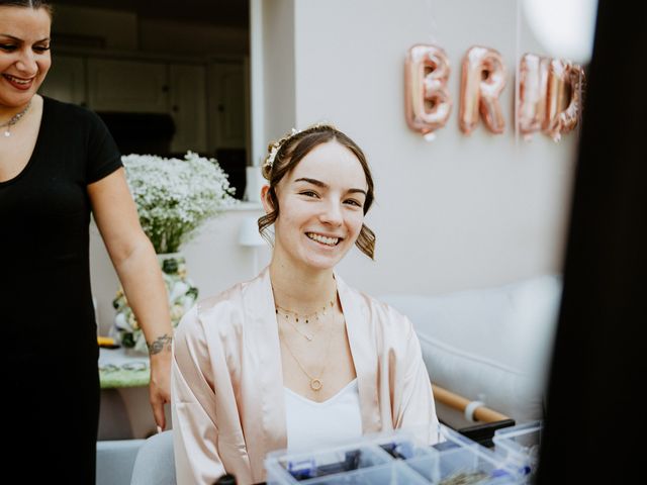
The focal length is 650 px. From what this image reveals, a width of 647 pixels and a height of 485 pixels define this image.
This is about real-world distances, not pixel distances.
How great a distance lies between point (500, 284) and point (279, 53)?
165cm

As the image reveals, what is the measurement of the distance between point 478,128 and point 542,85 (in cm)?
37

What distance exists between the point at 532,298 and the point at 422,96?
2.53 metres

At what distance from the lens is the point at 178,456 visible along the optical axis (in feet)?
3.98

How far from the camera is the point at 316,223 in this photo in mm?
1292

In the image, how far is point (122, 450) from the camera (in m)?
1.79

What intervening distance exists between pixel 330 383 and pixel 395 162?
196 centimetres

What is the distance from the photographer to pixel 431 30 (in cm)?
310

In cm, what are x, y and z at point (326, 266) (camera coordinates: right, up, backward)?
(1, -5, -130)

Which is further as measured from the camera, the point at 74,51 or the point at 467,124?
the point at 74,51

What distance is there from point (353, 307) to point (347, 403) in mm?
205

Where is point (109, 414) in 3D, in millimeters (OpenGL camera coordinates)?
(-731, -589, -2230)

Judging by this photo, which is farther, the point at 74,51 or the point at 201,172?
the point at 74,51

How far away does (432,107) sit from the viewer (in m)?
3.12

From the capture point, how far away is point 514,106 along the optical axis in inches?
130

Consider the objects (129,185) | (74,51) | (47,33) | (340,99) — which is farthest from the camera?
(74,51)

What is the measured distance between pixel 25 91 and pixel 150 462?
0.81 m

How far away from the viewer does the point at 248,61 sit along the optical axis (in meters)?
5.50

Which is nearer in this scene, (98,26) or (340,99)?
(340,99)

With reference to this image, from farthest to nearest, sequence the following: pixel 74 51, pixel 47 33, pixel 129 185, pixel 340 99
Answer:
1. pixel 74 51
2. pixel 340 99
3. pixel 129 185
4. pixel 47 33

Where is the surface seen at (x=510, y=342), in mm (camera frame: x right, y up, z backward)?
(770, -411, -2693)

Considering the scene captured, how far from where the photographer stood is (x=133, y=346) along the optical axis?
220cm

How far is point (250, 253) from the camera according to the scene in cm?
275
